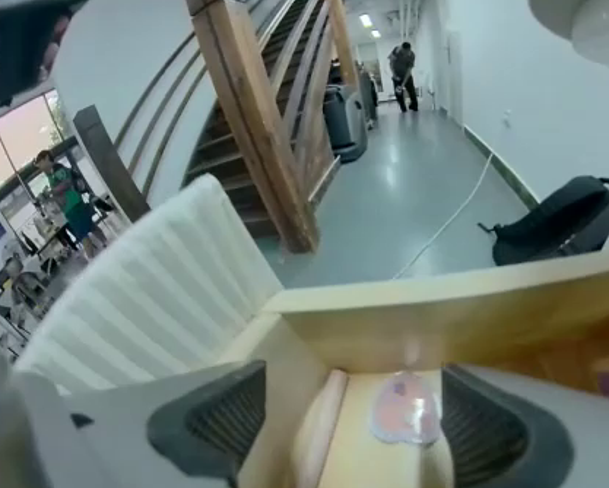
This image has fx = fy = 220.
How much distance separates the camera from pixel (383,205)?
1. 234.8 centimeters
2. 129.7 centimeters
2.
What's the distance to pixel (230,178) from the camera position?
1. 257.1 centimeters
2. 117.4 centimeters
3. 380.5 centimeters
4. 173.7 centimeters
4.
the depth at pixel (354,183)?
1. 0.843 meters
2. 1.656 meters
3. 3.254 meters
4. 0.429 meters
2.
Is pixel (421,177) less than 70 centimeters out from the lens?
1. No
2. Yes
1.
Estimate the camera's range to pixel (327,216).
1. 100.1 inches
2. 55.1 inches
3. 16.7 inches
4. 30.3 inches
2.
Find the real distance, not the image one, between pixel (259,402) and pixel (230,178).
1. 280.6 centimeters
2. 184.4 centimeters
2.
